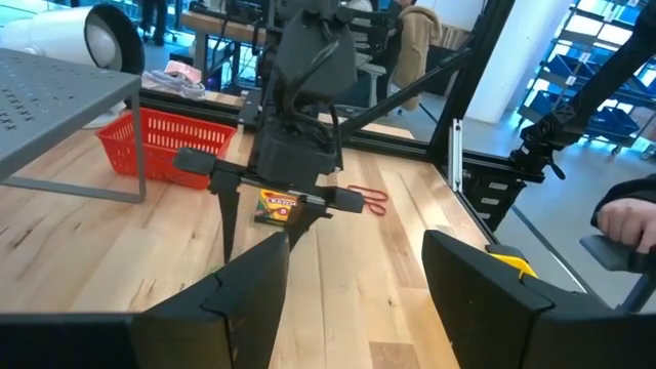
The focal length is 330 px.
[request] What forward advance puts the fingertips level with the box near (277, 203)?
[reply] 32.4 cm
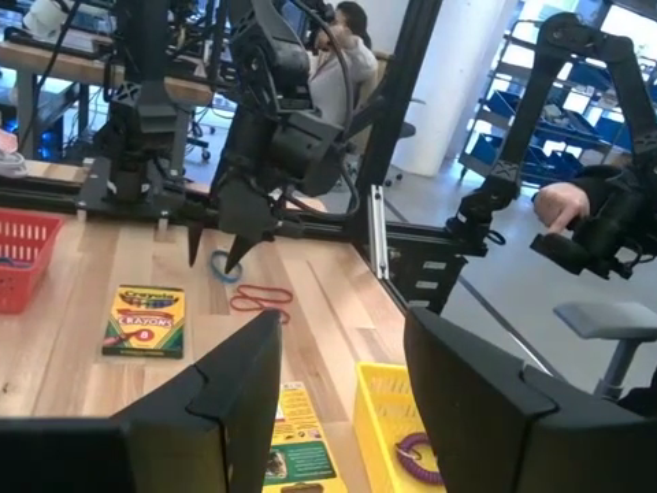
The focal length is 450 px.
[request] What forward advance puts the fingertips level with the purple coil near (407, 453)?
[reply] 19.2 cm
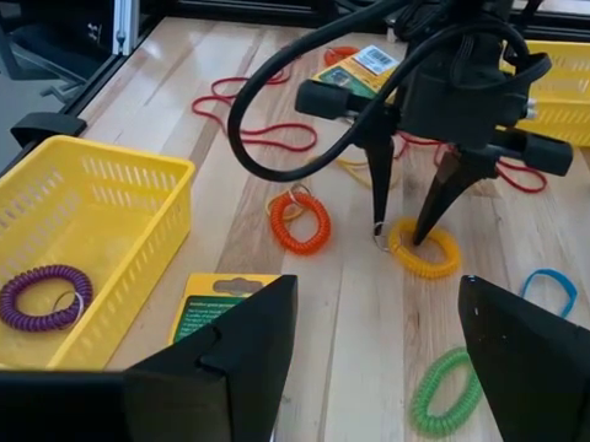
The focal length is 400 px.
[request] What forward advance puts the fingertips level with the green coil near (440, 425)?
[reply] 7.3 cm
